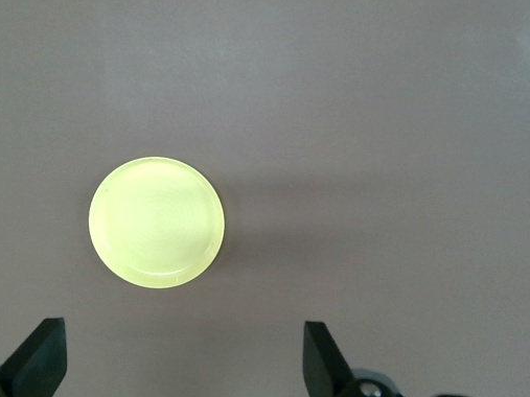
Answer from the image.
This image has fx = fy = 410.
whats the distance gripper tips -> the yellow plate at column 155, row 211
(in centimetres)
40.8 cm
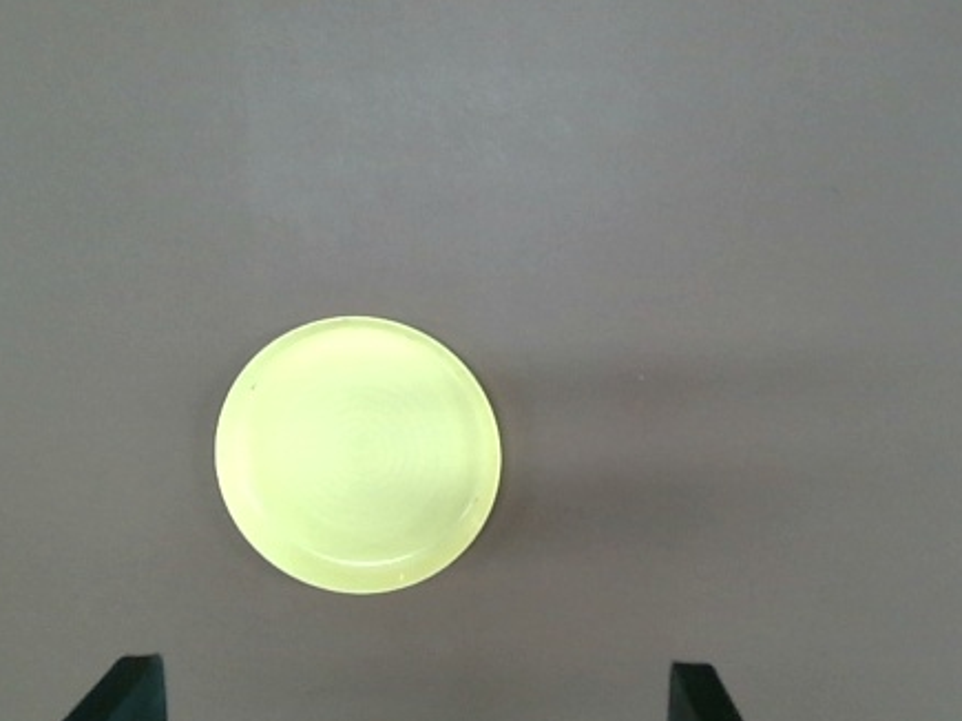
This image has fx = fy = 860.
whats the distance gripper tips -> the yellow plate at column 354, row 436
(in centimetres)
41.0 cm
